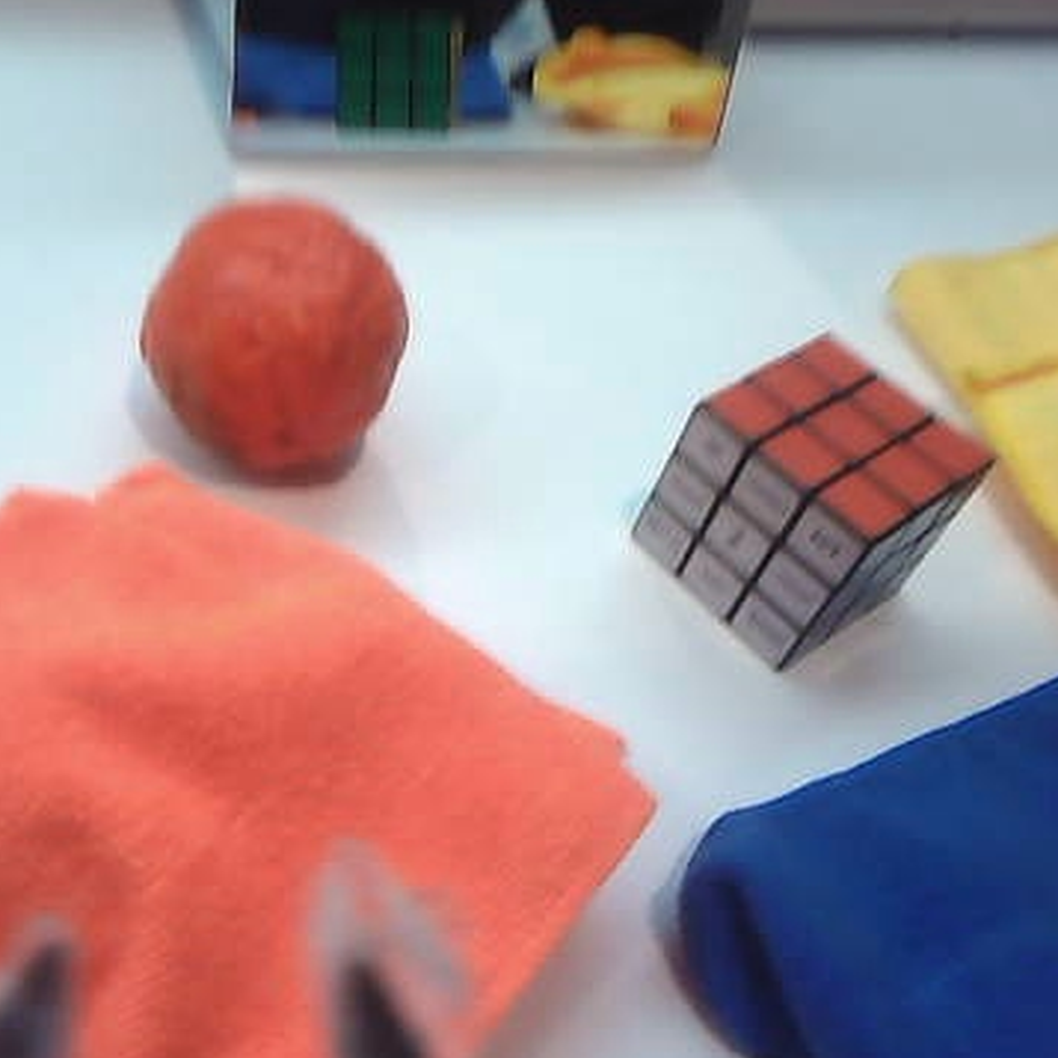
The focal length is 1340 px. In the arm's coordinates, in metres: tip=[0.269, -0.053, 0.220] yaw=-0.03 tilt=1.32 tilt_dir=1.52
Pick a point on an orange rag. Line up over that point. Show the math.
Orange rag: at (161, 786)
Spot straight below the gripper: below the picture
Offset right in the picture ≈ -0.012 m
Offset up in the picture ≈ 0.104 m
Picture right, in the arm's axes = (cos(yaw), sin(yaw)) = (cos(-0.03), sin(-0.03)) = (1.000, -0.030)
Picture up, in the arm's axes = (-sin(yaw), cos(yaw)) = (0.030, 1.000)
Move = offset right × picture right + offset up × picture up = -0.012 × (1.000, -0.030) + 0.104 × (0.030, 1.000) = (-0.009, 0.104) m
New position = tip + move = (0.269, -0.053) + (-0.009, 0.104) = (0.260, 0.051) m
Distance to move = √((-0.009)² + 0.104²) = 0.104 m
Lined up already (within 0.02 m)? 0.104 ≥ 0.02, so no
